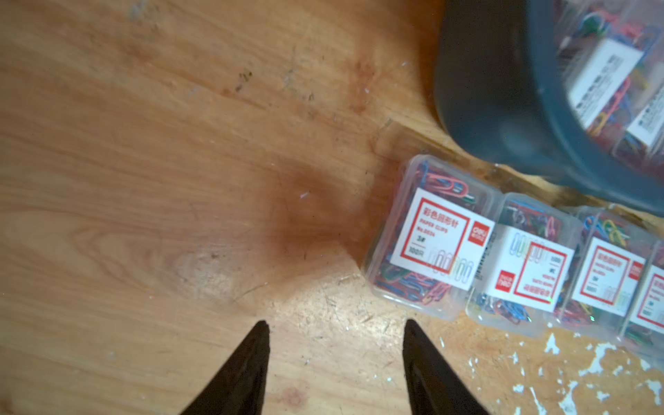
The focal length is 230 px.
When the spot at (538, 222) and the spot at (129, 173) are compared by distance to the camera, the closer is the spot at (129, 173).
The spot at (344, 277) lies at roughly 13cm from the camera.
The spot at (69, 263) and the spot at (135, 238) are 3cm apart.
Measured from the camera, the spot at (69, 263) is 11cm away.
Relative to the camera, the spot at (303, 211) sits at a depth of 12cm.
